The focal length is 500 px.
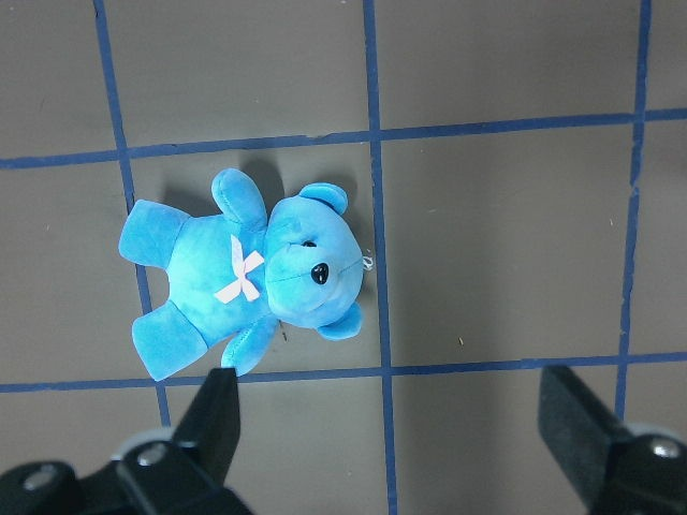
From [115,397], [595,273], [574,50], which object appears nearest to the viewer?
[574,50]

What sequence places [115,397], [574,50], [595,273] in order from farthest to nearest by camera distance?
[115,397] → [595,273] → [574,50]

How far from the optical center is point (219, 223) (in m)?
0.435

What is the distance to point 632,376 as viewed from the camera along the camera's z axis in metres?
0.492

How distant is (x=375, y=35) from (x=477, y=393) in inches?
14.03

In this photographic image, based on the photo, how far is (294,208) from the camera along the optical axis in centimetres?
42.8

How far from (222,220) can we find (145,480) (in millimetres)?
357

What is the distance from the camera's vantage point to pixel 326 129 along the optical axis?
0.459 metres

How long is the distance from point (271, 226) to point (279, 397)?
18.7cm

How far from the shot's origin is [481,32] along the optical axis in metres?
0.441

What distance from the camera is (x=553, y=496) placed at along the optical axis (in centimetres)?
51.7

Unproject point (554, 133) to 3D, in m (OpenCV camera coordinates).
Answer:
(0.189, -0.113, 0.456)

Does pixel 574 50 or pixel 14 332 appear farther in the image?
pixel 14 332

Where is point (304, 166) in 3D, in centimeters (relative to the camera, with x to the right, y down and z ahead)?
(-4.1, -8.4, 46.5)

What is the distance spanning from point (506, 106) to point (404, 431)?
0.334 metres

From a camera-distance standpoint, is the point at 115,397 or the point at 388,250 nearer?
the point at 388,250

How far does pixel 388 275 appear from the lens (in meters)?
0.482

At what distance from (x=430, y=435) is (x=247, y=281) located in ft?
0.823

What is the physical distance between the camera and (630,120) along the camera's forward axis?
451mm

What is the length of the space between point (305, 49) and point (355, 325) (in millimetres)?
255

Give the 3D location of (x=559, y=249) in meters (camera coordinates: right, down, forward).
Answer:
(0.201, -0.007, 0.473)

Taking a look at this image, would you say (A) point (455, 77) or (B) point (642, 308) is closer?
(A) point (455, 77)

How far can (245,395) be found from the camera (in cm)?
50.8
